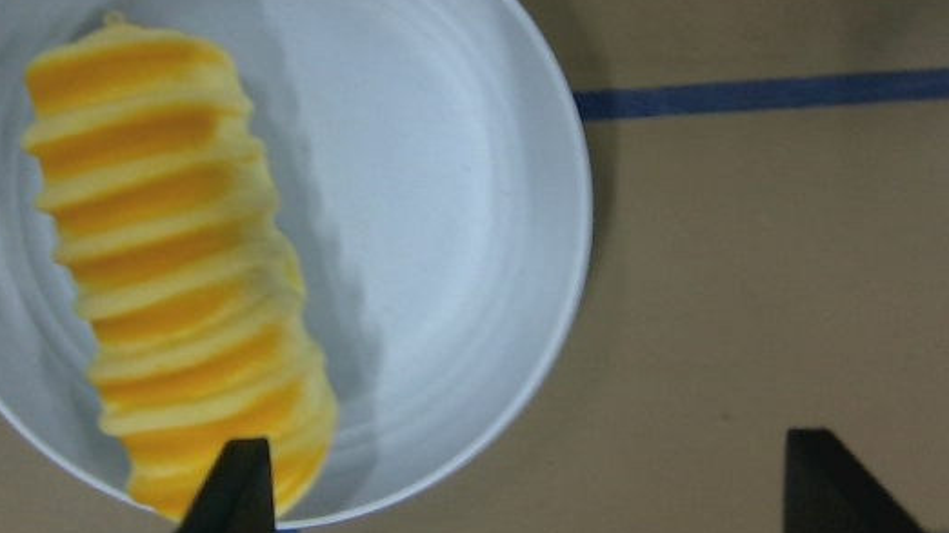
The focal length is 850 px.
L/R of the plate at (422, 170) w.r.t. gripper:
Left.
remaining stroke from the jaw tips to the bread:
0.071 m.
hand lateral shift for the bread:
Left 0.089 m.
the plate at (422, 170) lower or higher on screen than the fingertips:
Higher.
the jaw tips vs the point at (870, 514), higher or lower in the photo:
Higher.
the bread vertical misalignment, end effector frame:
Up 0.018 m.
